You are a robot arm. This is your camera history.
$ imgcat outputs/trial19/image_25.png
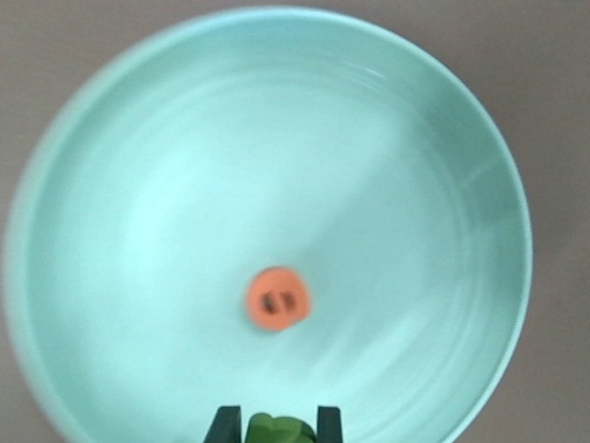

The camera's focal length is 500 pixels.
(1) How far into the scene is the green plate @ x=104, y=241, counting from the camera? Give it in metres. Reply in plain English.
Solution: From the lens, the green plate @ x=104, y=241 is about 0.193 m away.
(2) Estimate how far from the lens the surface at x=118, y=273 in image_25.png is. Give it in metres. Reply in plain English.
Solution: The z-distance from the camera to the surface at x=118, y=273 in image_25.png is 0.197 m.
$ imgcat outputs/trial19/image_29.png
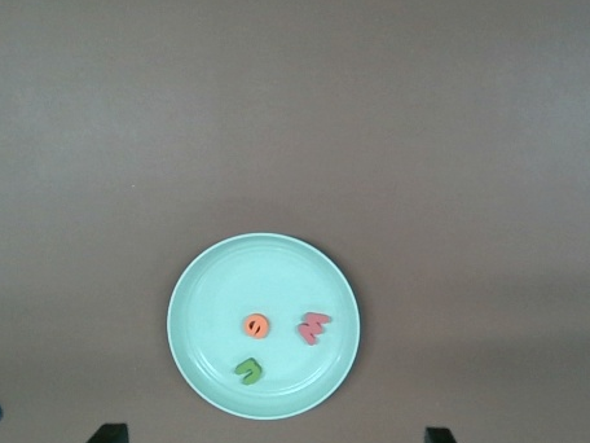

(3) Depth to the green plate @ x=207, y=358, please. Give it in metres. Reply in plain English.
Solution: Looking through the camera, the green plate @ x=207, y=358 is about 0.534 m away.
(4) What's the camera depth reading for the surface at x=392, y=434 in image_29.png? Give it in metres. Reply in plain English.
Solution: The surface at x=392, y=434 in image_29.png sits 0.531 m from the camera.
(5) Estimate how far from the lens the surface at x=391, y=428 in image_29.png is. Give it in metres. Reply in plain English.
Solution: The surface at x=391, y=428 in image_29.png appears at a camera distance of 0.530 m.
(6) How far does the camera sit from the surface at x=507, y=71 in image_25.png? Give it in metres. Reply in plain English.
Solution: The surface at x=507, y=71 in image_25.png lies at roughly 0.218 m from the camera.
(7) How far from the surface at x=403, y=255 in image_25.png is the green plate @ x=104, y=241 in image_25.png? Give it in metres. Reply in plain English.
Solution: The segment joining the green plate @ x=104, y=241 in image_25.png and the surface at x=403, y=255 in image_25.png has a length of 0.123 m.
